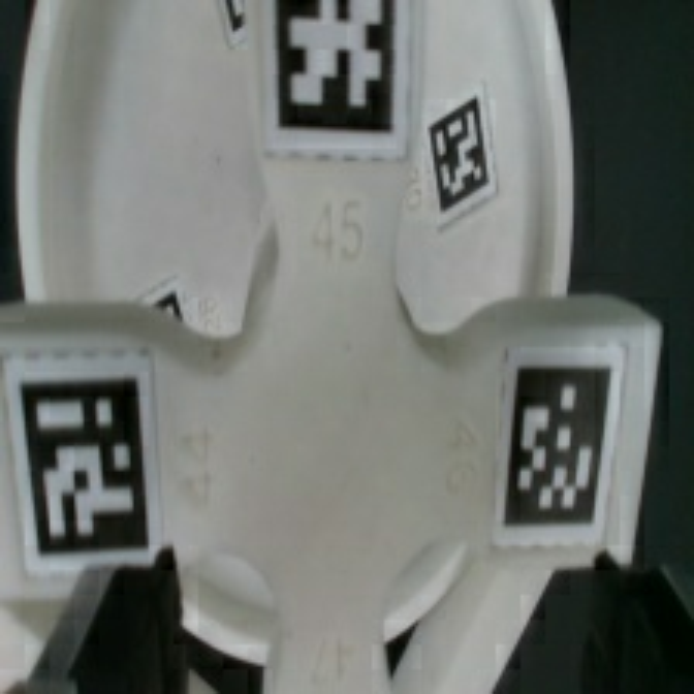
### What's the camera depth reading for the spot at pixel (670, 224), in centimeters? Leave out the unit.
21.6

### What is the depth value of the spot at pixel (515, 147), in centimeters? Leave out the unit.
19.6

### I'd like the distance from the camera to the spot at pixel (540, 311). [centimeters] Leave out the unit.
10.0

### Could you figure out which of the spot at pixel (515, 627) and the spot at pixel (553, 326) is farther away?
spot at pixel (515, 627)

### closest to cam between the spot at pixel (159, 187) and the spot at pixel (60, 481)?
spot at pixel (60, 481)

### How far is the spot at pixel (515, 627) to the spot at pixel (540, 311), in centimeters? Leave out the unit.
13.2

